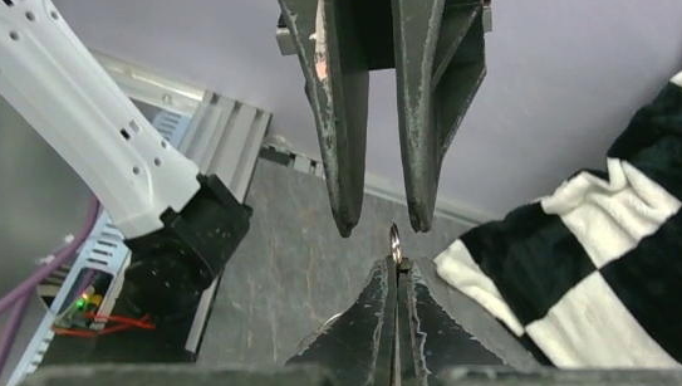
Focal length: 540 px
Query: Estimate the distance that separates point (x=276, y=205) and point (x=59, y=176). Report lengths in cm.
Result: approx 22.6 centimeters
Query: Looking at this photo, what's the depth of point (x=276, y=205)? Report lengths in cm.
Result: Depth: 66.6 centimeters.
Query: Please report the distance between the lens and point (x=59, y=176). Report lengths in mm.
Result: Estimated at 592 millimeters.
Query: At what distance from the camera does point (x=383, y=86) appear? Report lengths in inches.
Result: It's about 28.7 inches away.
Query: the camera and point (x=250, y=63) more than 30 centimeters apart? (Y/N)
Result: Y.
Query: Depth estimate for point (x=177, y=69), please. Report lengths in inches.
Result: Roughly 29.2 inches.
